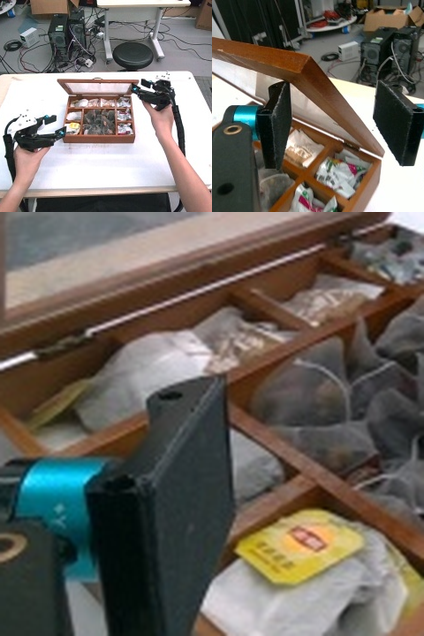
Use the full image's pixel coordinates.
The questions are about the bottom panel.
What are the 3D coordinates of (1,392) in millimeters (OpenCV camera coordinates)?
(-80, -12, 276)

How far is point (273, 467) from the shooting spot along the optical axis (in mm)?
224

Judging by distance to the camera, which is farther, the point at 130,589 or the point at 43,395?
the point at 43,395

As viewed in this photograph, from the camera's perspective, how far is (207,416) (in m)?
0.11

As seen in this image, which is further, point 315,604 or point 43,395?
point 43,395

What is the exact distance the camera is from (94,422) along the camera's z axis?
26.7 cm

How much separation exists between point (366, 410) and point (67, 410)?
0.12 meters

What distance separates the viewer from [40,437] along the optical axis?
0.879 feet

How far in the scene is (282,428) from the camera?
9.47 inches

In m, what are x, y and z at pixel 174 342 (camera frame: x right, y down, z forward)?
(-0.014, -0.034, 0.281)

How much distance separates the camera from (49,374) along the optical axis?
11.27 inches

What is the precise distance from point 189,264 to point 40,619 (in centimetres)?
26.2

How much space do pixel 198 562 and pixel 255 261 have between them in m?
0.26

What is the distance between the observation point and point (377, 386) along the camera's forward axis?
271mm

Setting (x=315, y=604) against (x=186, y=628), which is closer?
(x=186, y=628)

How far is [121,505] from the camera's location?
0.273ft

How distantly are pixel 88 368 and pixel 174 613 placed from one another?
0.705ft

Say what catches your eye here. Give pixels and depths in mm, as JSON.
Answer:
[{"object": "yellow-tagged tea bag", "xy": [299, 550], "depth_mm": 191}]
